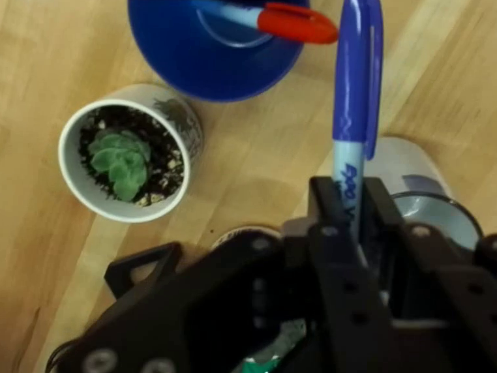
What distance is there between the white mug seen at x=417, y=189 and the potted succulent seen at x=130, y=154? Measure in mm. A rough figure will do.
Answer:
~166 mm
